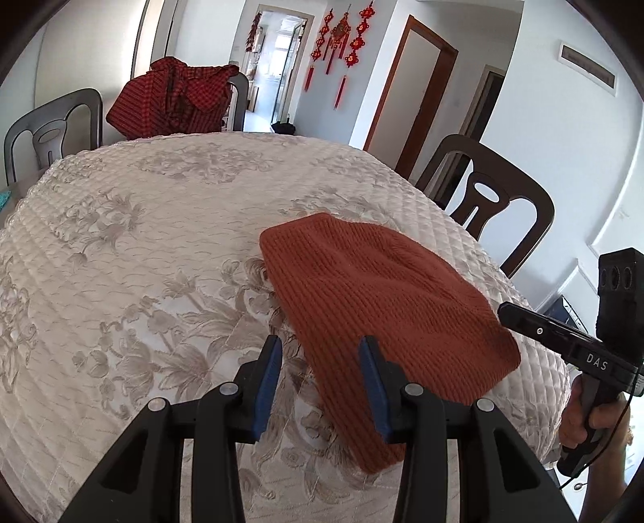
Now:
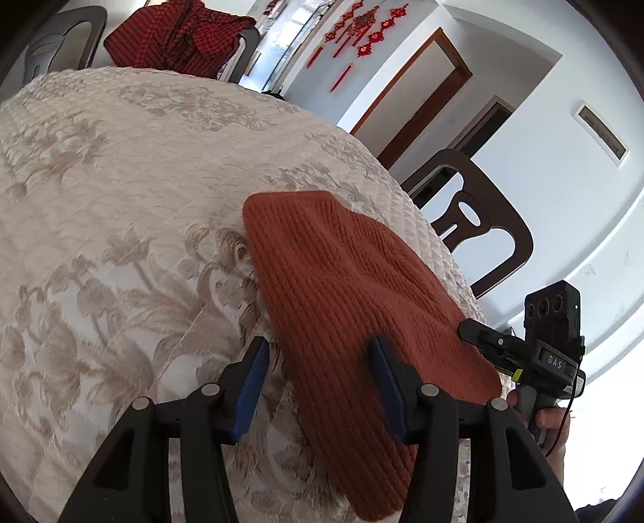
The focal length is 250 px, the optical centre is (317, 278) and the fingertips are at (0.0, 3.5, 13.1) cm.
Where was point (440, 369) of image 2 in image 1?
[440, 340]
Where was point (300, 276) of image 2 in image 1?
[303, 285]
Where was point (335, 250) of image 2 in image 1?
[332, 257]
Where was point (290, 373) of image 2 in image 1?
[308, 357]
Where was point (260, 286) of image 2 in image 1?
[277, 297]
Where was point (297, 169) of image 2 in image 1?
[307, 197]
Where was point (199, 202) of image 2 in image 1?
[228, 243]
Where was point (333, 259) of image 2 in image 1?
[330, 266]
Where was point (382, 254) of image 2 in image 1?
[381, 251]
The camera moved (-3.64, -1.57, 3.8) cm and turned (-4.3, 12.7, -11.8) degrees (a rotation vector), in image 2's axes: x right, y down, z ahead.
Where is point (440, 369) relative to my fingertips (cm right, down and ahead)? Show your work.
Same point in image 1: (440, 340)
Lens distortion: large, but it has little effect on this depth
With the camera's turn undone = (440, 340) rotated by (4.3, -12.7, 11.8) degrees = (364, 333)
Shift in x = 364 - 440 = -76 px
Pixels from centre = 364 - 317 = 47 px
Depth = (focal length * move right - pixels from centre * move ahead) / shift = (250 * (-3.64) - 47 * 3.8) / (-76) = (-910 - 178.6) / (-76) = -1088.6 / (-76) = 14.3 cm
Right of the camera ~ 8.1 cm
Down from the camera ~ 6.1 cm
From the fingertips = (right, down, depth) - fingertips = (8.1, 6.1, 14.3) - (0.0, 3.5, 13.1) = (8.1, 2.6, 1.2) cm
Between the fingers? no
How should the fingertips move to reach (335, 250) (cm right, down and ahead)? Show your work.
Same point in image 1: (332, 257)
Lens distortion: small
With the camera's turn undone = (332, 257) rotated by (4.3, -12.7, 11.8) degrees = (283, 236)
Shift in x = 283 - 335 = -52 px
Pixels from centre = 283 - 317 = -34 px
Depth = (focal length * move right - pixels from centre * move ahead) / shift = (250 * (-3.64) - (-34) * 3.8) / (-52) = (-910 - (-129.2)) / (-52) = -780.8 / (-52) = 15.0 cm
Right of the camera = (x - centre x) * depth / focal length = (335 - 317) * 15.0 / 250 = 1.1 cm
Down from the camera = (y - centre y) * depth / focal length = (250 - 278) * 15.0 / 250 = -1.7 cm
From the fingertips = (right, down, depth) - fingertips = (1.1, -1.7, 15.0) - (0.0, 3.5, 13.1) = (1.1, -5.2, 1.9) cm
Between the fingers? no
